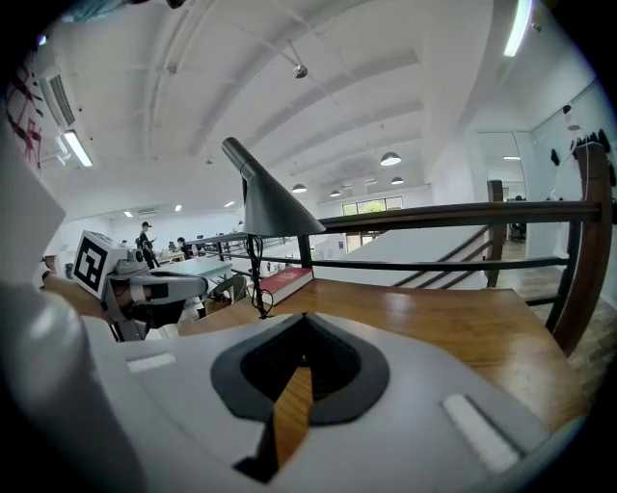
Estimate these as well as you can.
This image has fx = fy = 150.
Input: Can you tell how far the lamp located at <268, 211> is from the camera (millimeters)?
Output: Estimated at 223 mm.
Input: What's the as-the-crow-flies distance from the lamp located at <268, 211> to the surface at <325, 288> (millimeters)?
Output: ~474 mm
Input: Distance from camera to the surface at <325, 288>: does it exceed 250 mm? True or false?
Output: true
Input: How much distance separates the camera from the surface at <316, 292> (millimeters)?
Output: The depth is 575 mm.
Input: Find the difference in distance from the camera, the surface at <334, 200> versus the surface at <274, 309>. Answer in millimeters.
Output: Roughly 7008 mm farther from the camera.
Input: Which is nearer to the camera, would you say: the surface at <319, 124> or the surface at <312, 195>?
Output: The surface at <319, 124> is closest.
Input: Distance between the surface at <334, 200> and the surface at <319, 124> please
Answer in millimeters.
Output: I get 4338 mm.
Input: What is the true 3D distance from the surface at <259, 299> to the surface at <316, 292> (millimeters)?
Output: About 291 mm.
